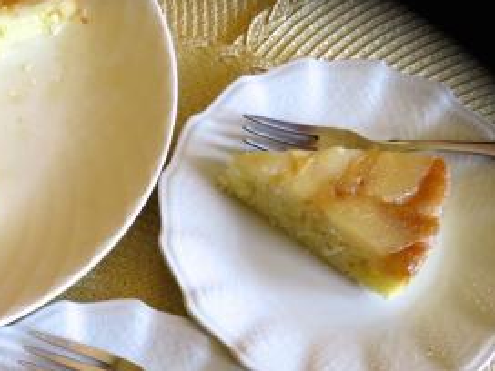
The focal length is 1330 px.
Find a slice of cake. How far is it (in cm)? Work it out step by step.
Location: (350, 206)
Opposite edges: (224, 171), (437, 230)
Apparent size = √((437 - 224)² + (230 - 171)²) = 221 px
Real size ≈ 10.0 cm
Depth = focal length × real size / apparent size = 1330 × 10.0 / 221 = 60.2 cm
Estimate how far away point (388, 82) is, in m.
0.636
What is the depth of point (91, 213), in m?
0.607
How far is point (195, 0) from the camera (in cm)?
66.6
